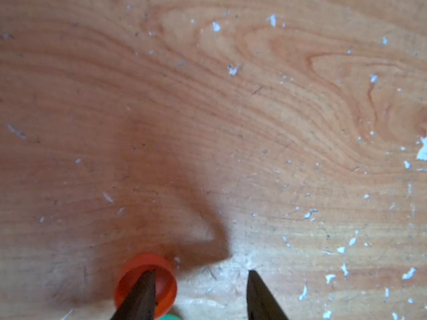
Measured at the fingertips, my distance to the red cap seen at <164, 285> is 1.5 centimeters.
